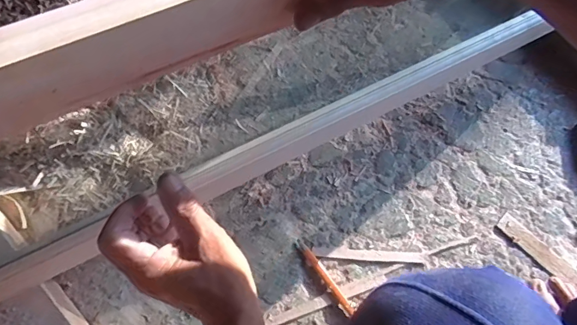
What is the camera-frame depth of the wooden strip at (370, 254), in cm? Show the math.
Edge pixels: (312, 251), (426, 259)
Real span across the line of sight ~ 16.3 cm
Span in pixels = sqrt((426 - 312)**2 + (259 - 251)**2) = 114 px
Focal length ~ 420 px
Distance = focal length * real span / span in pixels = 420 * 16.3 / 114 = 60.1 cm
